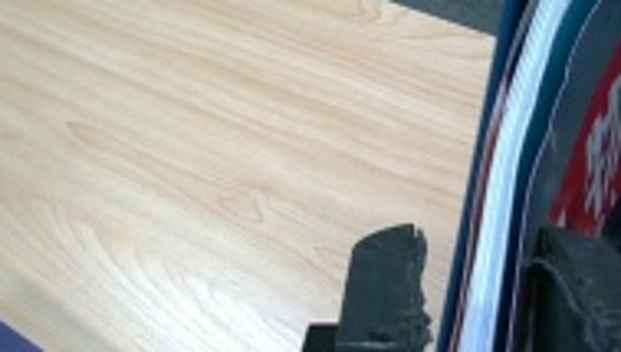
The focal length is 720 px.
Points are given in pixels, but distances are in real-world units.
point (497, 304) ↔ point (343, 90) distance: 38.9 centimeters
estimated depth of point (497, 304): 8.6 centimeters
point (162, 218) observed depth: 43.7 centimeters
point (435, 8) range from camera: 132.7 centimeters
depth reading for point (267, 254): 41.0 centimeters
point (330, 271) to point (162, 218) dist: 10.8 centimeters
